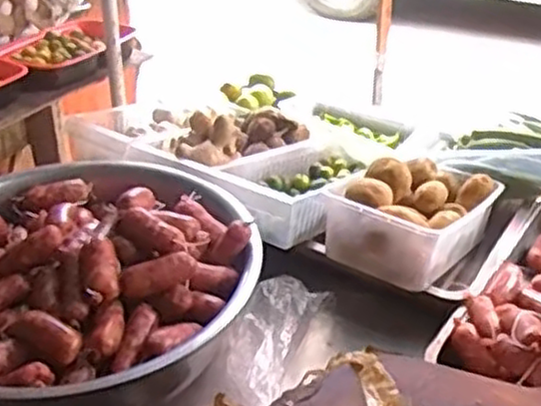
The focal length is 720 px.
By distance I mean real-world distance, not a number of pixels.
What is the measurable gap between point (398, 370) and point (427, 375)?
24mm

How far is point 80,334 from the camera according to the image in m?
0.645

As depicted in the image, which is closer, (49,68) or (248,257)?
(248,257)

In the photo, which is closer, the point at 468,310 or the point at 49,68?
the point at 468,310

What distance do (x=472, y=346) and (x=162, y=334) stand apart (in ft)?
1.024

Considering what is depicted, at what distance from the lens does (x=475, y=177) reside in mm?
922

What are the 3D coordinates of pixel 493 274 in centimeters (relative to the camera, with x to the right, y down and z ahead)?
(25.3, 8.0, 82.3)

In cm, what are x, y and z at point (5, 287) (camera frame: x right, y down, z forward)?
(-24.3, 7.6, 68.0)

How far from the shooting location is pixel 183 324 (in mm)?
673

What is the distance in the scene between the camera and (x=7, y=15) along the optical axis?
1095mm

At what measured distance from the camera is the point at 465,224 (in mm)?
817

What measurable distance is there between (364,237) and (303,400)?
242 millimetres

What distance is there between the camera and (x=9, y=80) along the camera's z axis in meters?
0.957

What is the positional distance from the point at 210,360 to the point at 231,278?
8.0cm

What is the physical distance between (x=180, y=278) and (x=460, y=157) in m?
0.484

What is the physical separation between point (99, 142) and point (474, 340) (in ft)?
1.654

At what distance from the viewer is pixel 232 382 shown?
0.702 meters

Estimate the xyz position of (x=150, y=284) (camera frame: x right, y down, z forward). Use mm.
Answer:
(-111, 74, 683)

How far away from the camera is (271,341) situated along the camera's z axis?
722 millimetres

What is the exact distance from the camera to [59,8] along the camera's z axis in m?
1.478

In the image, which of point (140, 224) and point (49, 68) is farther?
point (49, 68)
